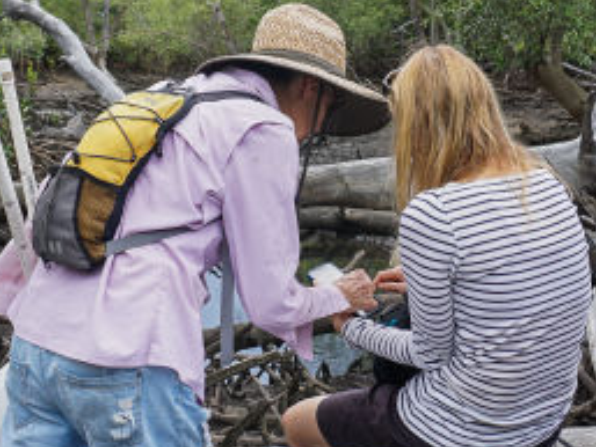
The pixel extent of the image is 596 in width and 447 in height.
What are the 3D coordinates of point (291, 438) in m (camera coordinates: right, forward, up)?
(-0.02, 2.40, -0.57)

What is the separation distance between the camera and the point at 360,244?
7.92 metres

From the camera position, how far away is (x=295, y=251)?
191 centimetres

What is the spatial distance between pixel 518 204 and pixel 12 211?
1282 millimetres

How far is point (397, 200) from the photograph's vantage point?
2.18 m

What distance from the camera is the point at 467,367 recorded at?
196cm

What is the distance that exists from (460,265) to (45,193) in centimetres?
88

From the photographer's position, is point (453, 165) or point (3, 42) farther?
point (3, 42)

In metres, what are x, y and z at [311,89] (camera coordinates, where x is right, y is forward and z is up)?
(0.03, 2.06, 0.31)

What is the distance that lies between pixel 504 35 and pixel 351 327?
9807mm

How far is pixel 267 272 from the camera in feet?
6.08

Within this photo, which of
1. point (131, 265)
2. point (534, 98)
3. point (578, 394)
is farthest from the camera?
point (534, 98)

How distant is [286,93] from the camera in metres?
2.07

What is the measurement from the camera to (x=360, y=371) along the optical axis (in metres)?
4.73

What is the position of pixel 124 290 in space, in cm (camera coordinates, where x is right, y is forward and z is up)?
(-34, 177, -13)

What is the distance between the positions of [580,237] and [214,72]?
913mm

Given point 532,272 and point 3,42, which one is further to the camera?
point 3,42

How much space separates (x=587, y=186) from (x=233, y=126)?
333cm

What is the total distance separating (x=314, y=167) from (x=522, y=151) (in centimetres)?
620

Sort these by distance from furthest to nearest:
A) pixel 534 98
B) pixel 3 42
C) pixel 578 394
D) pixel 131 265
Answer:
pixel 534 98
pixel 3 42
pixel 578 394
pixel 131 265

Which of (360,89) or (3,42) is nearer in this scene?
(360,89)

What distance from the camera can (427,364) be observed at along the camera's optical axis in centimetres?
206

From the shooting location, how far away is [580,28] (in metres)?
11.0
